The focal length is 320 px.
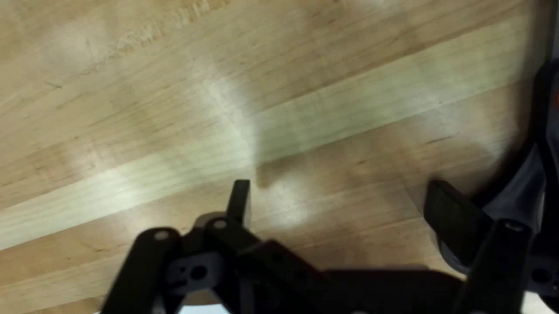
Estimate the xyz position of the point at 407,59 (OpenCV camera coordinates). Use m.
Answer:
(0.057, -0.044, 0.143)

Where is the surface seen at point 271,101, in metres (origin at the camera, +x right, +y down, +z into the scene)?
(-0.004, -0.028, 0.161)

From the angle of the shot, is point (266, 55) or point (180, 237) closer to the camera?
point (180, 237)

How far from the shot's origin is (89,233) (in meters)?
0.211

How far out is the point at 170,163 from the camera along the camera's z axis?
18.4 cm

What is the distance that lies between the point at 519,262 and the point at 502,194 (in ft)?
0.232

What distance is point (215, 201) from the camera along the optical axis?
18.5 cm

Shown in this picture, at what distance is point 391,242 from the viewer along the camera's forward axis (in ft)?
0.562

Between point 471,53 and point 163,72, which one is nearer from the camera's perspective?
point 471,53

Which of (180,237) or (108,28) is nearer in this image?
(180,237)

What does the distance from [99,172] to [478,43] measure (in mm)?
211

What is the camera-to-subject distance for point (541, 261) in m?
0.110

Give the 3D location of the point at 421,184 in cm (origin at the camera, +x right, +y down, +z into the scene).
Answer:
(7.0, 1.3, 15.9)

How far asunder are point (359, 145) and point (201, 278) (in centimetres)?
9.5

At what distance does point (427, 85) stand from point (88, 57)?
0.174 meters

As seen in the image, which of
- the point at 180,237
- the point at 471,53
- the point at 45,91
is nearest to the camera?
the point at 180,237

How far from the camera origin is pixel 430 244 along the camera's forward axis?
167 millimetres

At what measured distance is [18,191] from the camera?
0.695 feet

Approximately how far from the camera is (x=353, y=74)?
0.149 m

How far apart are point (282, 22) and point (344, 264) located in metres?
0.132

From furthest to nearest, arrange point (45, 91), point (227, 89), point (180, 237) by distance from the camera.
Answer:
1. point (45, 91)
2. point (227, 89)
3. point (180, 237)

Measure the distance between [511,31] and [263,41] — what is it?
0.105m

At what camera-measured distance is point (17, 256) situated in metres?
0.231
